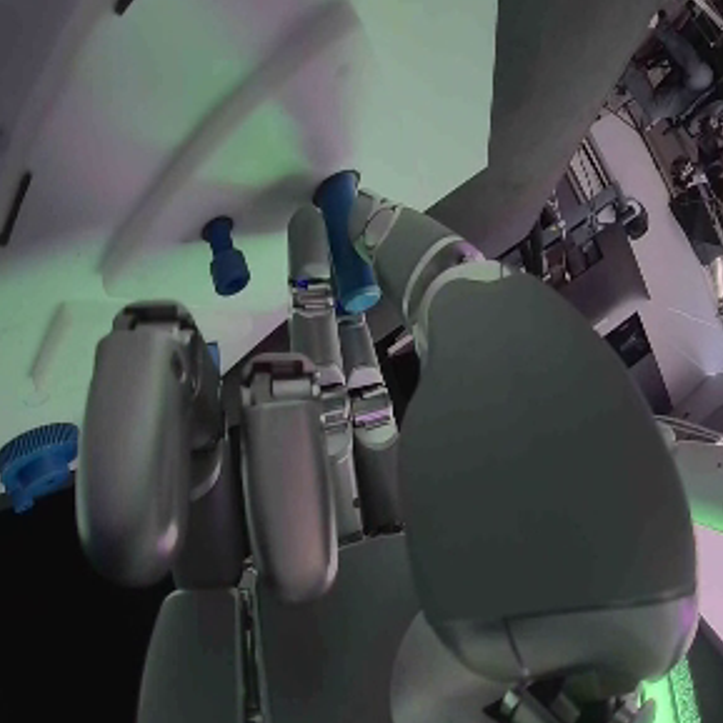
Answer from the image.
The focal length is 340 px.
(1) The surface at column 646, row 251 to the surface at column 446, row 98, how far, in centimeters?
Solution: 312.6 centimeters.
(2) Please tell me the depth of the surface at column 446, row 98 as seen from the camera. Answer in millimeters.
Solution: 125 millimeters.
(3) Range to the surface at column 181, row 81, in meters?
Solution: 0.067 meters.
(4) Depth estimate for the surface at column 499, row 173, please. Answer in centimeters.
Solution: 24.1 centimeters.
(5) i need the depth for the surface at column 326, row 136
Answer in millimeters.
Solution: 106 millimeters.
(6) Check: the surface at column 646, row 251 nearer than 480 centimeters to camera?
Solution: Yes.
